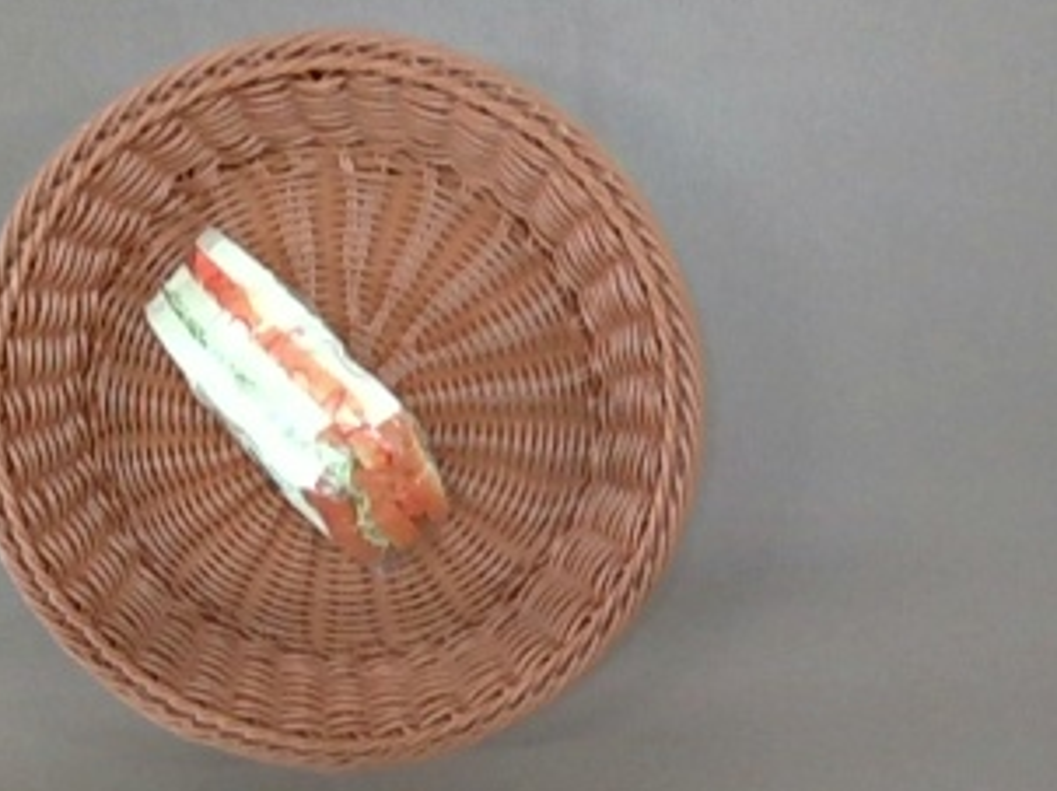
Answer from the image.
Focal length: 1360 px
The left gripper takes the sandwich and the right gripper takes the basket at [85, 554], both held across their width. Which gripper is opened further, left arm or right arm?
right arm
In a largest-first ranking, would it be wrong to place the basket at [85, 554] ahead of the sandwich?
no
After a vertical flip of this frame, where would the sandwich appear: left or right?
left
